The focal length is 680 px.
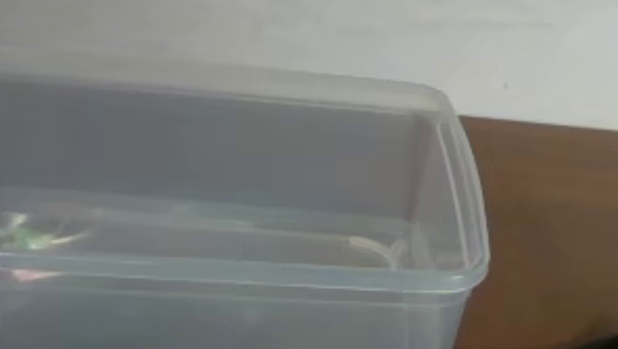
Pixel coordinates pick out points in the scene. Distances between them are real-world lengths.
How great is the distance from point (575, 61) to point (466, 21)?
4.19 inches

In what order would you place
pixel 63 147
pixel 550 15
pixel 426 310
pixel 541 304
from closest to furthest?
pixel 426 310
pixel 541 304
pixel 63 147
pixel 550 15

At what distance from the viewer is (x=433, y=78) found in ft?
1.986

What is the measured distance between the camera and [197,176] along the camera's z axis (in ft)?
1.422

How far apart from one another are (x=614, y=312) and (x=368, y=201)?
6.54 inches

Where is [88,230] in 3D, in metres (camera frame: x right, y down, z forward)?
(-0.127, 0.034, 0.430)

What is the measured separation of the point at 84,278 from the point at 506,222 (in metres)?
0.310

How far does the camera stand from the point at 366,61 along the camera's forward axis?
0.605m

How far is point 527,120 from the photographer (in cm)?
61.5

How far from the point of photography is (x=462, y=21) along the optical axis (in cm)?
57.9

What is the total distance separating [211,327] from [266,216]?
0.642 ft

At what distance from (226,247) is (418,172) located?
0.123m

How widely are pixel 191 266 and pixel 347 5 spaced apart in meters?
0.393

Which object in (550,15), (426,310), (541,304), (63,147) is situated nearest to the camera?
(426,310)

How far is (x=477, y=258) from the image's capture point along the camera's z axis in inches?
9.62

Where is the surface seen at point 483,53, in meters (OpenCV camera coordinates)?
(0.155, -0.108, 0.590)

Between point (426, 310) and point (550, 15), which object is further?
point (550, 15)

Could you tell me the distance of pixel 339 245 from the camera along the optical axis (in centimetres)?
42.2

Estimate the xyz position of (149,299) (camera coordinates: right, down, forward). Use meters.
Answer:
(-0.053, 0.043, 0.243)

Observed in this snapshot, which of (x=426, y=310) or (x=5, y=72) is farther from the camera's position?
(x=5, y=72)

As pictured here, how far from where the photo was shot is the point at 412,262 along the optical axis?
0.404 m

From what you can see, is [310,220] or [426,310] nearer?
[426,310]

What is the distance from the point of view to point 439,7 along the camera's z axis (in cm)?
57.6
